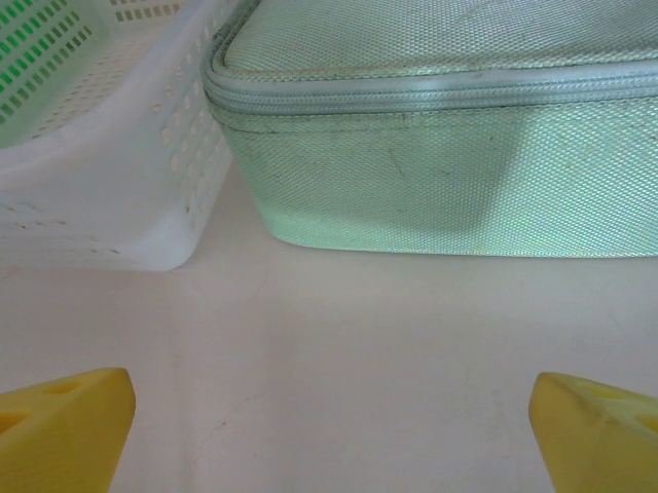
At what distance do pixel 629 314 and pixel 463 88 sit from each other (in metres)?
0.111

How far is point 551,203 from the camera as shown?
0.489 ft

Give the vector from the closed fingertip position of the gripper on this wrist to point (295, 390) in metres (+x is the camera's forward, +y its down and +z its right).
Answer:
(0.066, 0.024, -0.014)

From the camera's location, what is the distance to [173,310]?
19.4cm

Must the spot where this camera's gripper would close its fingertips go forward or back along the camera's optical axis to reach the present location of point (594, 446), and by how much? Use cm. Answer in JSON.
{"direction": "back", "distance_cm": 2.0}

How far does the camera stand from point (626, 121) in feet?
0.393

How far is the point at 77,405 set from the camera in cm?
7.6

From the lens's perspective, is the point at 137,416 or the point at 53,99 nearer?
the point at 137,416

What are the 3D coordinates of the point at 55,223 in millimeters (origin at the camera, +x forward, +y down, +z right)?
(141, -8, -96)

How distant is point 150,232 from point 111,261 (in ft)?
0.140

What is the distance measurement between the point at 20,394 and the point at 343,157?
11.4cm

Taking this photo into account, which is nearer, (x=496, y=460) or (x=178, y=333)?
(x=496, y=460)

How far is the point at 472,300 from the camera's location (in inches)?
6.68

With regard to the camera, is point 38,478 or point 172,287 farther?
point 172,287

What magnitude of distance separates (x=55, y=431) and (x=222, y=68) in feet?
0.377

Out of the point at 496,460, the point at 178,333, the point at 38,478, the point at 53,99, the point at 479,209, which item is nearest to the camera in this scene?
the point at 38,478

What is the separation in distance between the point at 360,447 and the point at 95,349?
0.429 feet

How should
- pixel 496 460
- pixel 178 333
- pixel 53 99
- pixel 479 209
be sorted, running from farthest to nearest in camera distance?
pixel 53 99, pixel 178 333, pixel 479 209, pixel 496 460

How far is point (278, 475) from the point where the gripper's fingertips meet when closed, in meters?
0.071

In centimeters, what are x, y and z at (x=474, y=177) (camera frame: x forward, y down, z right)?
(14.5, -2.5, 5.3)

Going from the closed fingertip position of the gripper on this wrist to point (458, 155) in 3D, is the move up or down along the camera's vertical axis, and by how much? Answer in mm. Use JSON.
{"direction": "up", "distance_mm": 65}

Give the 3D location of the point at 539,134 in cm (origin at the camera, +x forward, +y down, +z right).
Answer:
(12.7, -3.6, 6.7)

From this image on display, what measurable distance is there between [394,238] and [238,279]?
0.078m

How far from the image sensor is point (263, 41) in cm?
14.7

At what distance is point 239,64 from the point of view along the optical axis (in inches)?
5.46

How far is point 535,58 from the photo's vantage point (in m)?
0.116

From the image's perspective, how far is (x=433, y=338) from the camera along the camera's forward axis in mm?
163
